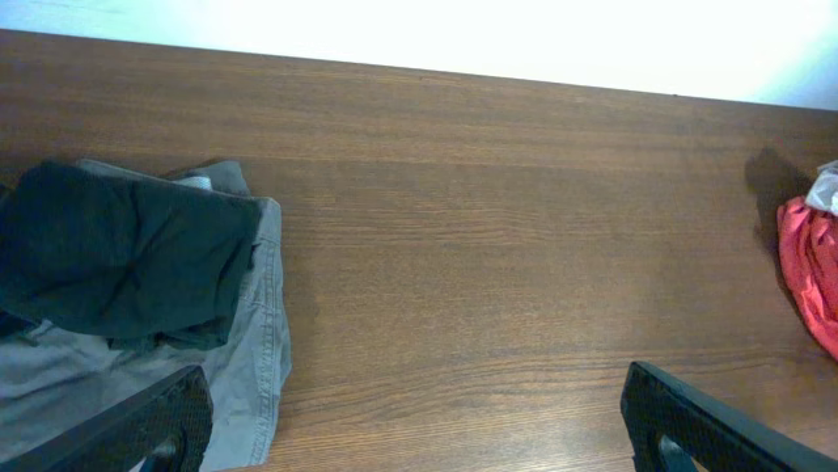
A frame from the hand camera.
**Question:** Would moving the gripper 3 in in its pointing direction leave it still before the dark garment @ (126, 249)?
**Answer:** yes

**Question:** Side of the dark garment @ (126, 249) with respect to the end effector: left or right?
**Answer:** left

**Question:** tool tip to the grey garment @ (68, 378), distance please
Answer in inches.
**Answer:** 13.1 in

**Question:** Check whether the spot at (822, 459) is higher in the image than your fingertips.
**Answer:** no

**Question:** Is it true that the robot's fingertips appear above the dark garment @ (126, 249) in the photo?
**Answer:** no

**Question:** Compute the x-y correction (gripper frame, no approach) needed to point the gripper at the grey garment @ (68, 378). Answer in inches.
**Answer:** 9.9 in to the left, 6.0 in down

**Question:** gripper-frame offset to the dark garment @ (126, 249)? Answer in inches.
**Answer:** 8.5 in to the left, 2.9 in down, 8.1 in forward

